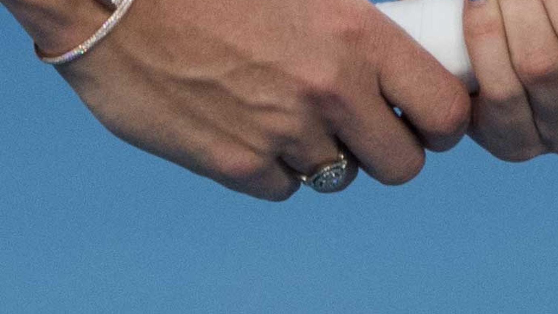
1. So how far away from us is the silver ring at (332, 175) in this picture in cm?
61.5
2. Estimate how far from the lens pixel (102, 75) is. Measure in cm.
58.0
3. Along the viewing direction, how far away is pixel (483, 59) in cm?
58.4
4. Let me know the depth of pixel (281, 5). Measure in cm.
58.9
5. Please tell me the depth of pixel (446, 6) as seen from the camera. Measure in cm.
58.8
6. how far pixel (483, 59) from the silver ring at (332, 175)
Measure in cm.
7.0
